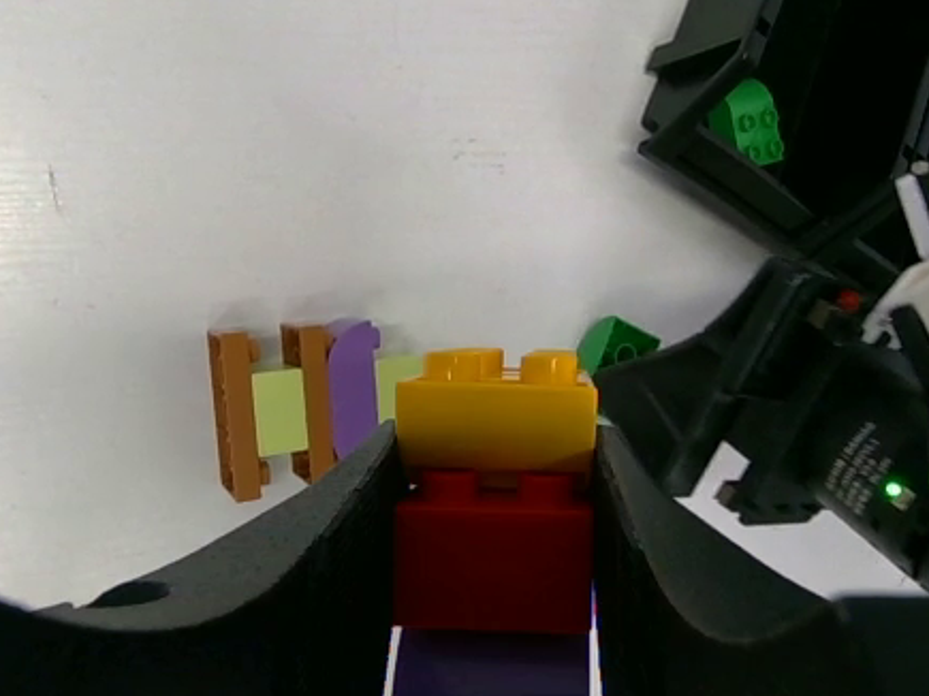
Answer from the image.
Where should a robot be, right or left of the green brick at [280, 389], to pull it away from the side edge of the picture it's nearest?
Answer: Right.
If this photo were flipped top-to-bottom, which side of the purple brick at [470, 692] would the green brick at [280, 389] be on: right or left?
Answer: Left.
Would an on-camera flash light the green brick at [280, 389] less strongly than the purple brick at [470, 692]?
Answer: Yes.
